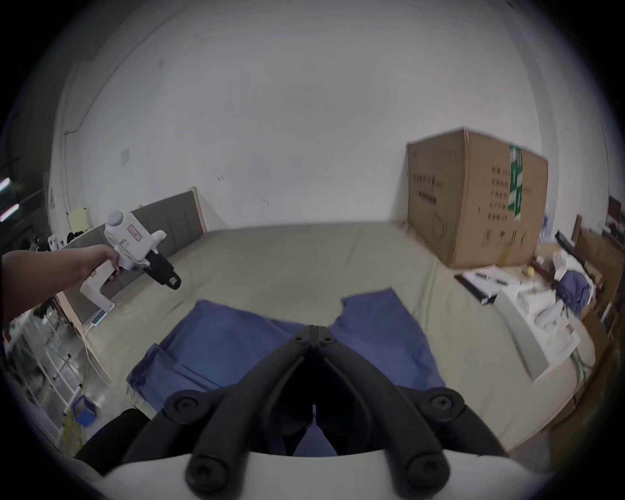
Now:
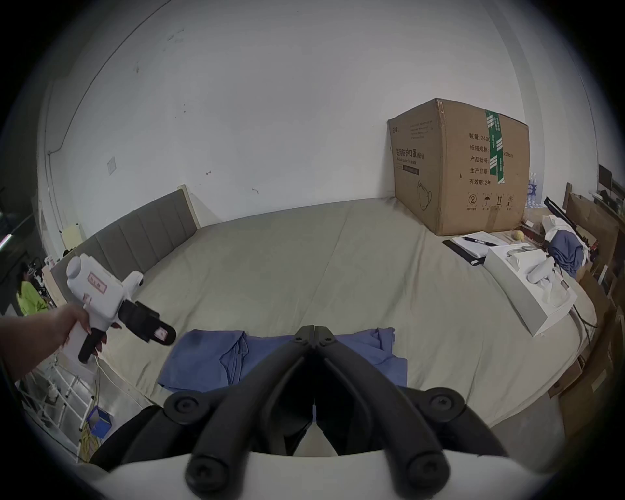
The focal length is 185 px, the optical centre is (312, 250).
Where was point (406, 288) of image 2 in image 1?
[415, 326]
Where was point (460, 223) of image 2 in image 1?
[473, 257]
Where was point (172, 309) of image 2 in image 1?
[169, 318]
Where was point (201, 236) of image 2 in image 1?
[207, 240]
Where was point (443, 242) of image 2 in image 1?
[455, 277]
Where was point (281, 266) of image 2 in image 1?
[287, 288]
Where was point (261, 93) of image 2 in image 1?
[282, 102]
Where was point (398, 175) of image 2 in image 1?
[413, 200]
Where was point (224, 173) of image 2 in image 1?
[236, 180]
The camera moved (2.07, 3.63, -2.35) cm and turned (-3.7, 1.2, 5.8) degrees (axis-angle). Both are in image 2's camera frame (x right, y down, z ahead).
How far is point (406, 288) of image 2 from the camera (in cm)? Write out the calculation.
In image 1: (415, 326)
Lens distortion: too large to triangulate
Depth ≈ 40.6 cm
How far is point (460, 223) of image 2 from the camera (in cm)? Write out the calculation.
In image 1: (473, 257)
Lens distortion: too large to triangulate
Depth ≈ 55.3 cm
